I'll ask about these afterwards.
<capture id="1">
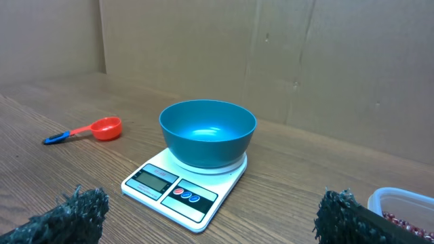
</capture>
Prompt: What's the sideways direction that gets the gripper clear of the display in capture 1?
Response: right

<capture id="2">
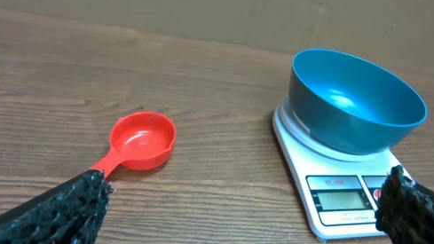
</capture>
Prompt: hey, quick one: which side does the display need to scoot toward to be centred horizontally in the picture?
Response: left

